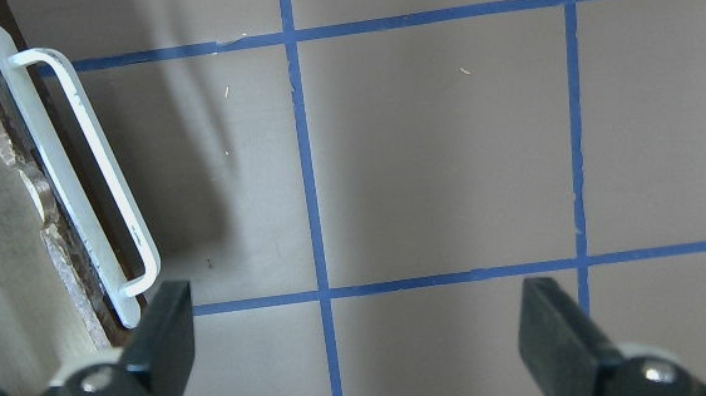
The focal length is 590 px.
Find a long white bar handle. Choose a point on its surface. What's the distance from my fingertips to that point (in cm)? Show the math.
Where the fingertips would meet: at (357, 295), depth ≈ 15.9 cm
Long white bar handle: at (13, 62), depth ≈ 34.5 cm
Forward = object depth − fingertip depth = 34.5 − 15.9 = 18.6 cm
Right of the fingertips ≈ -18.9 cm
Down from the fingertips ≈ -9.2 cm
Distance = √(forward² + right² + down²) = √(18.6² + (-18.9)² + (-9.2)²) = 28.1 cm
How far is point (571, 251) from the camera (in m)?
0.532
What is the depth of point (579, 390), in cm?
11.4
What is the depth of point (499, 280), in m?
0.537
